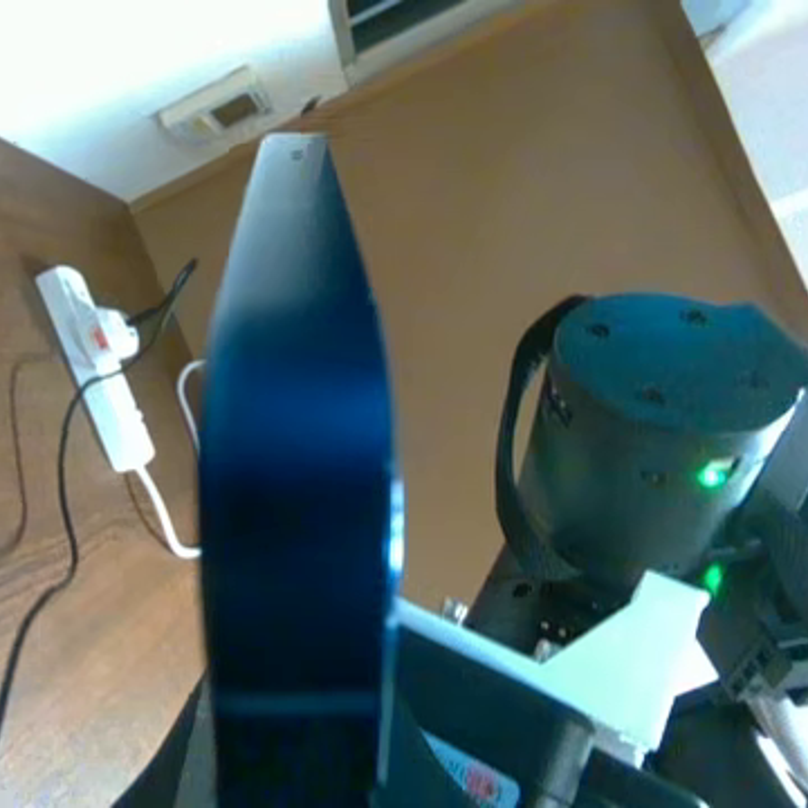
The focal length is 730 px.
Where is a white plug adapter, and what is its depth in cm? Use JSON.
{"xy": [99, 337], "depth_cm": 66.7}
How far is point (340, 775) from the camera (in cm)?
6.5
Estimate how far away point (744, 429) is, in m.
0.160
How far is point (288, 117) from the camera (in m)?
1.028
